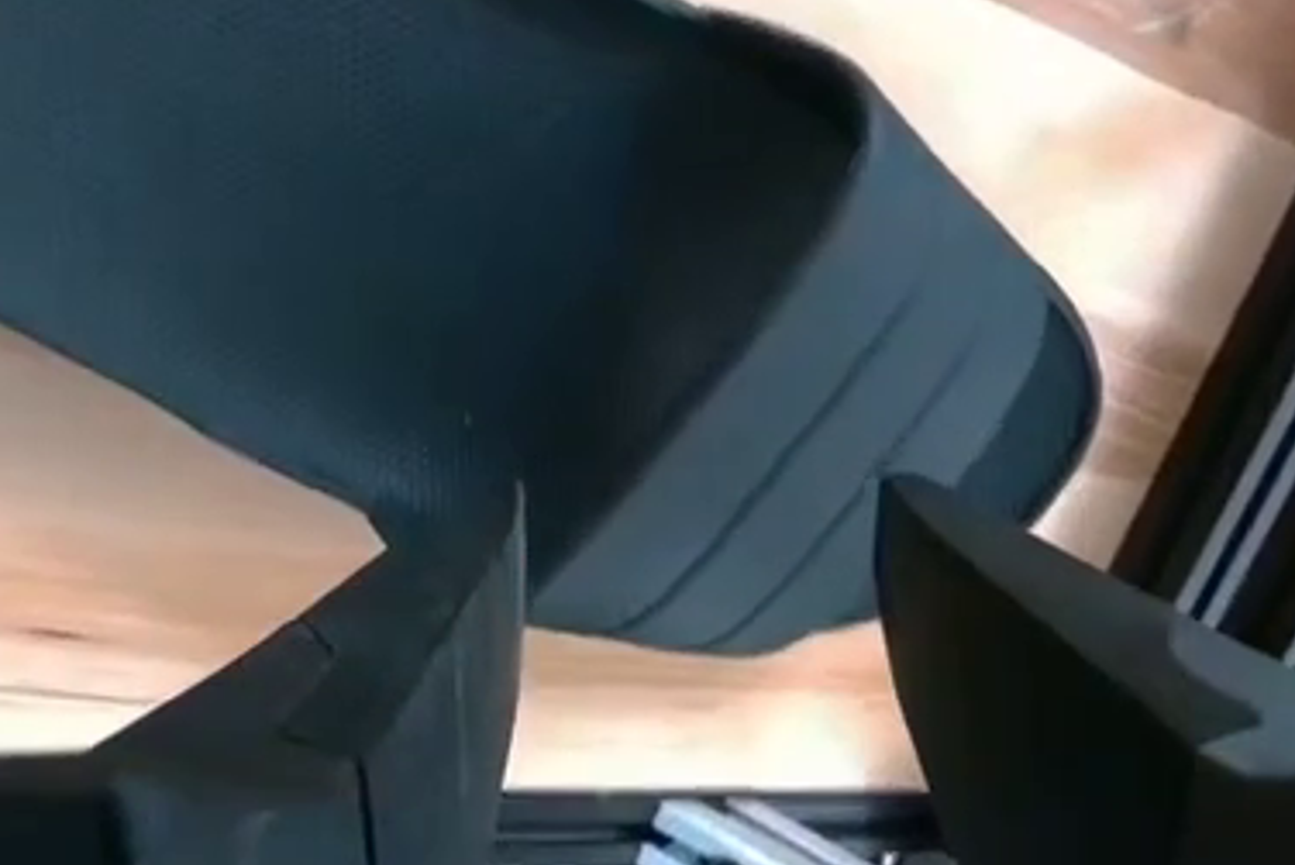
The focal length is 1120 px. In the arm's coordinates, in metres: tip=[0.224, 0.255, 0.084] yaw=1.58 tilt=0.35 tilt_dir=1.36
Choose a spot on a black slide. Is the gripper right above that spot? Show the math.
Black slide: at (487, 225)
Going straight down, the gripper lands at: (499, 235)
Gap right in the image ≈ -0.002 m
Gap up in the image ≈ 0.001 m
Image right, in the arm's axes = (cos(yaw), sin(yaw)) = (cos(1.58), sin(1.58)) = (-0.009, 1.000)
Image up, in the arm's axes = (-sin(yaw), cos(yaw)) = (-1.000, -0.009)
Move = gap right × image right + gap up × image up = -0.002 × (-0.009, 1.000) + 0.001 × (-1.000, -0.009) = (-0.001, -0.002) m
Target = tip + move = (0.224, 0.255) + (-0.001, -0.002) = (0.223, 0.253) m
Distance to move = √((-0.001)² + (-0.002)²) = 0.002 m
Lined up (within 0.02 m)? 0.002 < 0.02, so yes
